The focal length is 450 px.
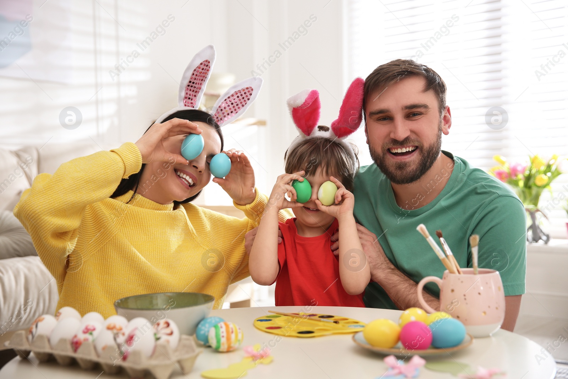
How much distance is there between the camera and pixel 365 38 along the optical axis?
3.37m

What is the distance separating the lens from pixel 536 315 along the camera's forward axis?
7.97 ft

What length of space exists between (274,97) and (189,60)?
2.40ft

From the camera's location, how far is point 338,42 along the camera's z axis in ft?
11.2

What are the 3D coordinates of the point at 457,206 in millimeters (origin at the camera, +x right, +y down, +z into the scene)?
(461, 45, 1191)

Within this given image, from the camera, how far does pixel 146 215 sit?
3.83ft

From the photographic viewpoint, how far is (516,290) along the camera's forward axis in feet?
3.47

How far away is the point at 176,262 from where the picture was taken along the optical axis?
1142 mm

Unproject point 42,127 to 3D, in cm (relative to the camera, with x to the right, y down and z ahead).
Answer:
(-135, -35, 251)

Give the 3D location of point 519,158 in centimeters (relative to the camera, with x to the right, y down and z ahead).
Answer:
(150, -19, 286)

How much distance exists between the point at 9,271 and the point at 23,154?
0.75 m

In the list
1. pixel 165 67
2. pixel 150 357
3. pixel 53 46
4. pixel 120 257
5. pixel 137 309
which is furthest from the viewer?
pixel 165 67

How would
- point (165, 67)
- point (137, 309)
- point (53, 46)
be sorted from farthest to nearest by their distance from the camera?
point (165, 67)
point (53, 46)
point (137, 309)

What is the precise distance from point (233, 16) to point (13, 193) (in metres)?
2.40

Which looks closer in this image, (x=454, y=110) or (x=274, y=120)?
(x=454, y=110)

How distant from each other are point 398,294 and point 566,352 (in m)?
1.55

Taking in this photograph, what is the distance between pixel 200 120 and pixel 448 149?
7.24 ft

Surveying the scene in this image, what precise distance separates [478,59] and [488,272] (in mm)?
2576

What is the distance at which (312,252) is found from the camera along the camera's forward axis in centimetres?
122

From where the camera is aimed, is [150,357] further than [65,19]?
No

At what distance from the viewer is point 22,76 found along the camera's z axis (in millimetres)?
2416

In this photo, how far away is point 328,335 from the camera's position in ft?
2.43

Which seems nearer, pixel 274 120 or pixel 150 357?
pixel 150 357
